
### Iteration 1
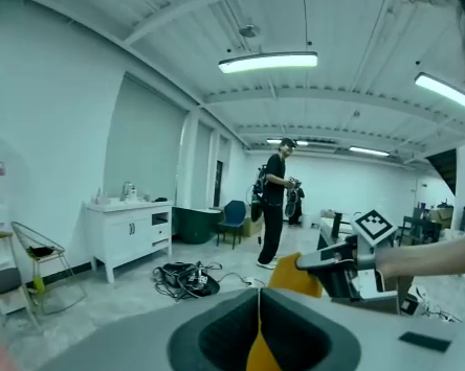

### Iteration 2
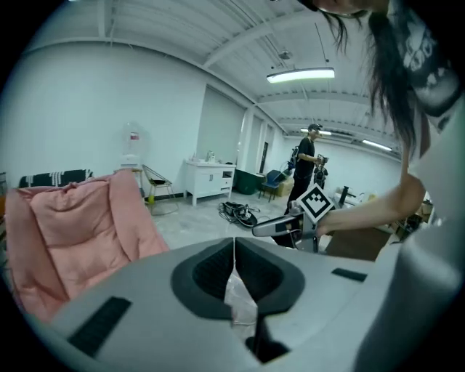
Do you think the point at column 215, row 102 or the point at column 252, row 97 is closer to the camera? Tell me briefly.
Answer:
That would be the point at column 215, row 102.
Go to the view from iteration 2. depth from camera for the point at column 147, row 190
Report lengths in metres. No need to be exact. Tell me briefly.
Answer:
Around 1.6 metres.
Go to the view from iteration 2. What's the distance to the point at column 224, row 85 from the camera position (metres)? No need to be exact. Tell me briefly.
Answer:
Depth: 2.1 metres.
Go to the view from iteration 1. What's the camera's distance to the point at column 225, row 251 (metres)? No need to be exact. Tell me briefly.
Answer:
It's about 2.4 metres away.
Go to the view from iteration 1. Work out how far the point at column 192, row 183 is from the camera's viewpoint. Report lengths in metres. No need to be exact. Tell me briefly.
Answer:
Close to 3.4 metres.
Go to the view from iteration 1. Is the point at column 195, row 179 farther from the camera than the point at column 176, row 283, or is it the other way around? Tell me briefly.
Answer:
Farther: the point at column 195, row 179
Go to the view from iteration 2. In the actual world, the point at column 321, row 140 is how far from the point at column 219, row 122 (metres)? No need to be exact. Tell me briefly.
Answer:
Close to 4.0 metres.
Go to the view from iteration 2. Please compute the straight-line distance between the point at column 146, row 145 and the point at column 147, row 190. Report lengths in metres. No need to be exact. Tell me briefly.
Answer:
approx 0.7 metres
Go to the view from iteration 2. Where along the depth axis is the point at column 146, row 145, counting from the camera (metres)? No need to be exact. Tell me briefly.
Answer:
Close to 1.4 metres.
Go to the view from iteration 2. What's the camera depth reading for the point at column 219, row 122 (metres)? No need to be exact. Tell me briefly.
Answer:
Its depth is about 2.4 metres.
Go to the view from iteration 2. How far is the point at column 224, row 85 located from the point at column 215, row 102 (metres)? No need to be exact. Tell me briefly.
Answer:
Straight line: 0.5 metres.
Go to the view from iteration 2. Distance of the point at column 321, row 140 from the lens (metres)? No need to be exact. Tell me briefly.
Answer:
Its depth is about 3.5 metres.
